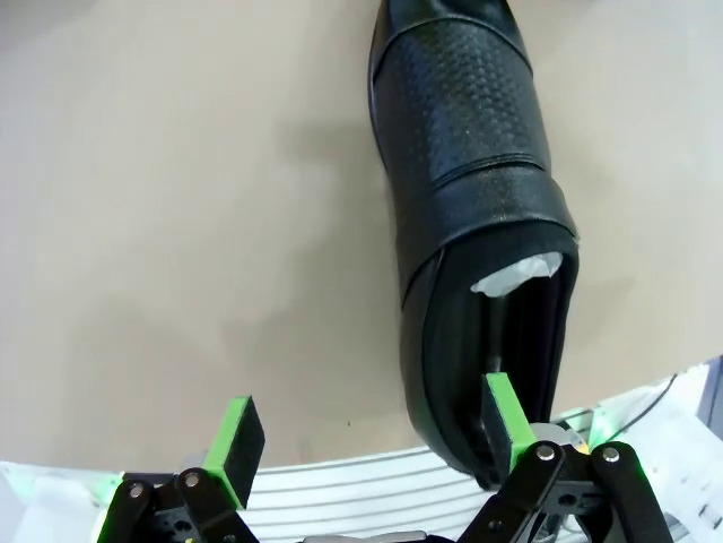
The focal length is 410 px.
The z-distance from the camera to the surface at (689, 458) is 344 mm.
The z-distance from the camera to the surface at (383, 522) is 464 mm.
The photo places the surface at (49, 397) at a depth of 224 mm.
